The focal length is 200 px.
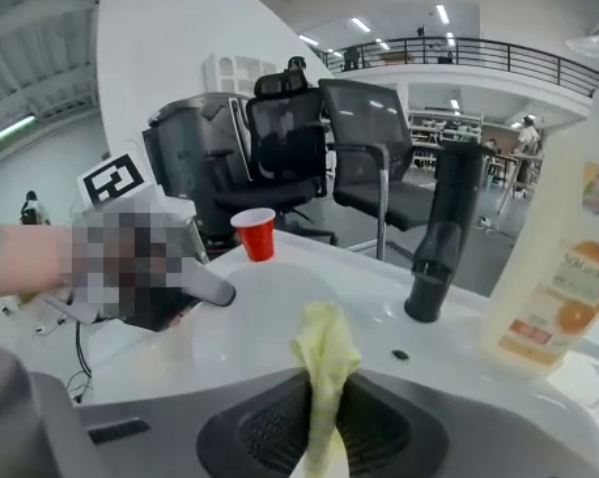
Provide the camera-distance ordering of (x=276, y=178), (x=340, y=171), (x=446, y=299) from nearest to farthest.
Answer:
1. (x=446, y=299)
2. (x=340, y=171)
3. (x=276, y=178)

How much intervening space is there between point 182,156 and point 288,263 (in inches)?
49.36

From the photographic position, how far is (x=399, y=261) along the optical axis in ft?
3.691

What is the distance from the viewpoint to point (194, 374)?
187mm

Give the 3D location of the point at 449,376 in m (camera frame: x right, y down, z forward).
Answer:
(0.154, 0.142, 0.138)

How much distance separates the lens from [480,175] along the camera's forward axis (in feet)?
0.388

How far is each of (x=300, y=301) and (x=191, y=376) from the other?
0.166 meters

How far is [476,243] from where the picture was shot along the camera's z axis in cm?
119.3

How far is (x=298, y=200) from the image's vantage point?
92.4 centimetres

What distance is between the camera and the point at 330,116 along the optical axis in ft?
2.655

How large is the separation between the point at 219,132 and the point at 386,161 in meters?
1.074

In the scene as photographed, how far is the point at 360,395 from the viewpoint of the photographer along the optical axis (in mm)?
65

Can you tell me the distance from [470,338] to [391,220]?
0.510 metres

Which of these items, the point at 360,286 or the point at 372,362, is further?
the point at 360,286

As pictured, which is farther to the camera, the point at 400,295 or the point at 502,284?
the point at 400,295

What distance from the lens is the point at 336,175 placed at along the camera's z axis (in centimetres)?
91.7

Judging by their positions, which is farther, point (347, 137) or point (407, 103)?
point (407, 103)

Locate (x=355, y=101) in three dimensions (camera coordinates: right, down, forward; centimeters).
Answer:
(24.0, -66.8, 84.0)

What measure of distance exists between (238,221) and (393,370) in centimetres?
31.9

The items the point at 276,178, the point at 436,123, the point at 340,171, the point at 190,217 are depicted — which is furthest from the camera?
the point at 436,123

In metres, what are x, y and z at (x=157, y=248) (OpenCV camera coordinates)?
(-0.125, 0.005, 0.160)

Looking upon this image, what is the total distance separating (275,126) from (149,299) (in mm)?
1347

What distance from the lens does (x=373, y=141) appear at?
86.6cm
